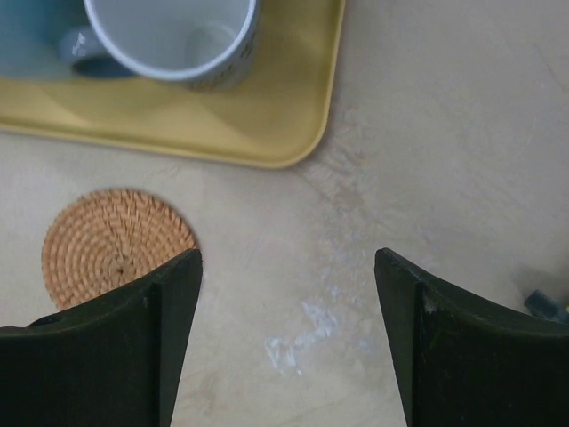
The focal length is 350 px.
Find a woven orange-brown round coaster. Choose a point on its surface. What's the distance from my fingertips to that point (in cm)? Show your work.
Where the fingertips would meet: at (287, 255), depth ≈ 15.0 cm
Woven orange-brown round coaster: at (116, 244), depth ≈ 23.6 cm
Forward = object depth − fingertip depth = 23.6 − 15.0 = 8.6 cm
Right of the fingertips ≈ -11.7 cm
Down from the fingertips ≈ 0.2 cm
Total distance = √(forward² + right² + down²) = √(8.6² + (-11.7)² + 0.2²) = 14.5 cm
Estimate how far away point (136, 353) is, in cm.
8.7
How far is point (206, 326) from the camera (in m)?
0.25
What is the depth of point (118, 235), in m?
0.23
